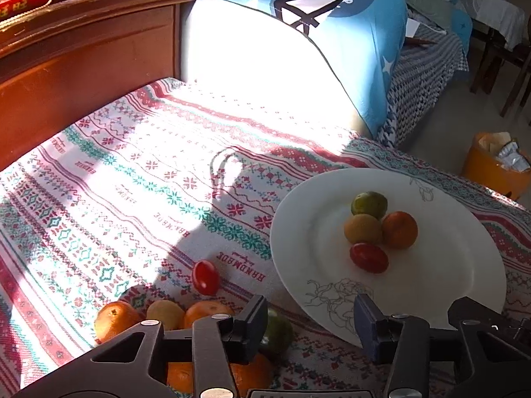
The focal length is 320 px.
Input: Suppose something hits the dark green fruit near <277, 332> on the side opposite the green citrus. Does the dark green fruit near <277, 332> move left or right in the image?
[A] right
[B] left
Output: A
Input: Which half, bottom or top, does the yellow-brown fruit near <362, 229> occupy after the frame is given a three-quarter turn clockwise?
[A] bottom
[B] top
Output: B
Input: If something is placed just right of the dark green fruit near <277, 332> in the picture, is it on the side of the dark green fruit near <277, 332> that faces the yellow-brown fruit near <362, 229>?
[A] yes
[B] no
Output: A
